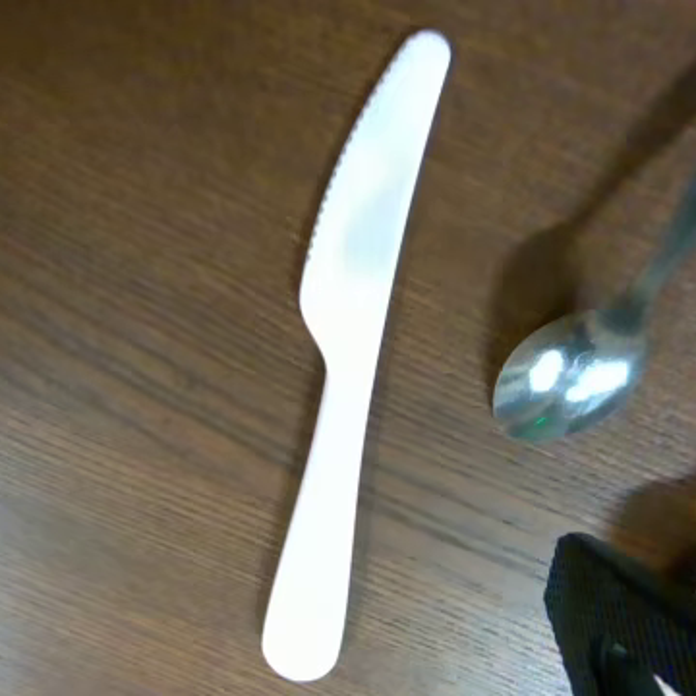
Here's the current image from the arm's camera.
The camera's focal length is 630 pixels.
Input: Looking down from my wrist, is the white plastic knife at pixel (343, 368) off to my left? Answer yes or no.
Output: no
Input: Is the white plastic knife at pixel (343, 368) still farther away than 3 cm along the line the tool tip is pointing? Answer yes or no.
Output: yes
